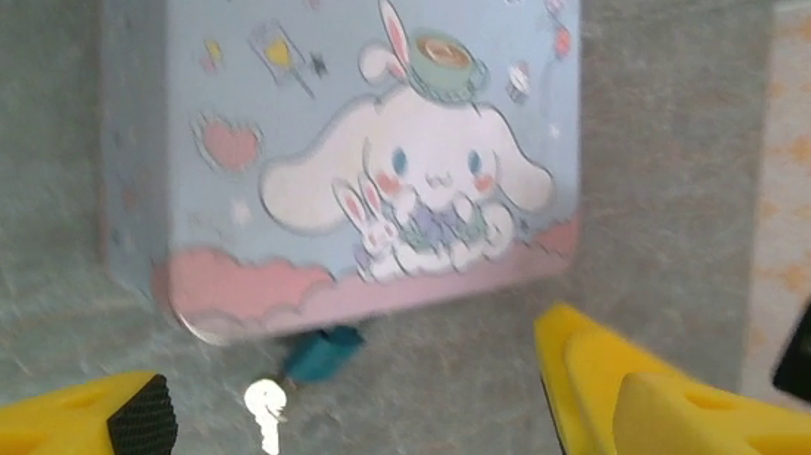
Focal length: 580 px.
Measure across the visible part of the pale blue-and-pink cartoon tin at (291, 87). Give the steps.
Real span ≈ 18.2 cm
Endpoints: (102, 87), (579, 87)
Apparent span = 579 - 102 = 477 px
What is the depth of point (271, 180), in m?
0.153
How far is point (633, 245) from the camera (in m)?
0.433
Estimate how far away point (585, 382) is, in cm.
16.8
